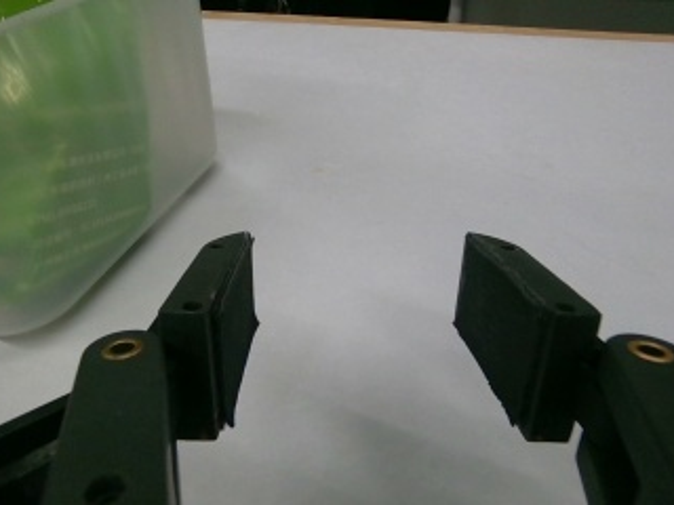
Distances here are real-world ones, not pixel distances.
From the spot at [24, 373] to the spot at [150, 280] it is 4.9 cm.
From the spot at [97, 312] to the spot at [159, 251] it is 3.3 cm.
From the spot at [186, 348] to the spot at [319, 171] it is 15.4 cm.
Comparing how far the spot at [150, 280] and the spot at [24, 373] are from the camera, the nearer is the spot at [24, 373].
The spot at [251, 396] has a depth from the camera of 13.3 cm.
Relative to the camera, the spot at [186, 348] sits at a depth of 7.3 cm.
